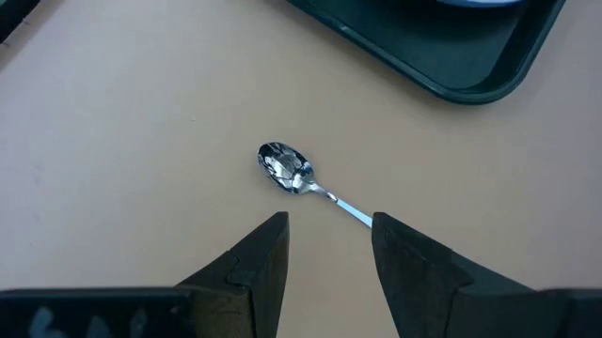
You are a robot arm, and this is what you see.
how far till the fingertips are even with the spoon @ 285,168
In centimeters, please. Roughly 14.9 centimeters ahead of the tips.
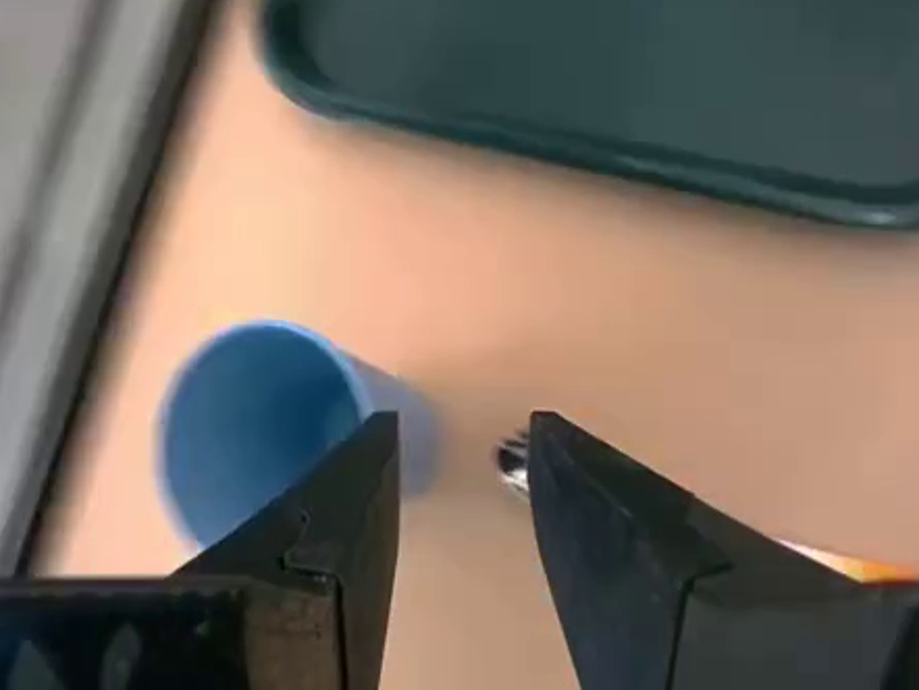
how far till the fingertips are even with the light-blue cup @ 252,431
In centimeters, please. Roughly 14.9 centimeters ahead of the tips.
